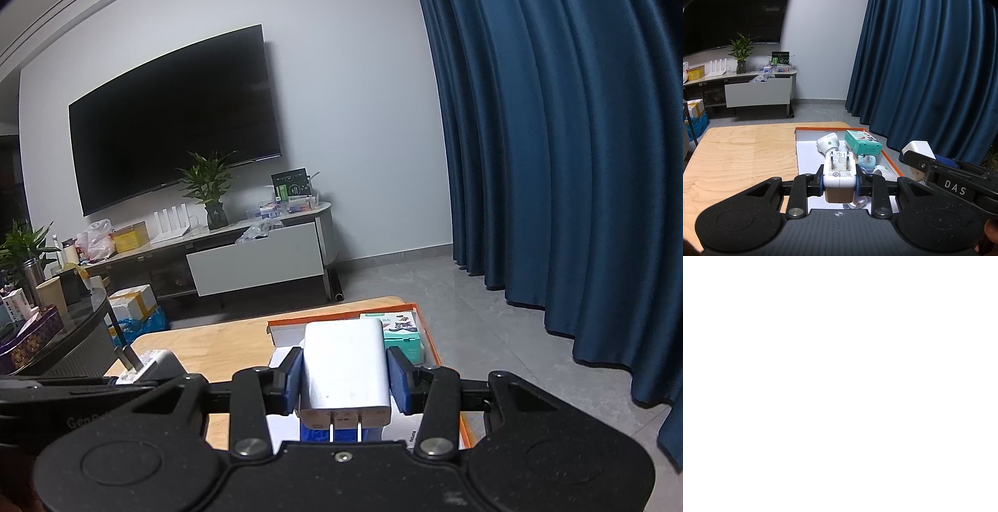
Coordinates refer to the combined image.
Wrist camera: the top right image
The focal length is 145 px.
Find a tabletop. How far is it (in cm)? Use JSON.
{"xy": [737, 157], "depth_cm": 27.0}
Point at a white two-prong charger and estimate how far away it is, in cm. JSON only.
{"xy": [839, 177], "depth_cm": 10.4}
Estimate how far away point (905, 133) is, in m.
0.99
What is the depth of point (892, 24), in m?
0.91
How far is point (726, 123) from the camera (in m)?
0.90
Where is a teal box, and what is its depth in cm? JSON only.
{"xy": [862, 145], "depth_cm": 24.2}
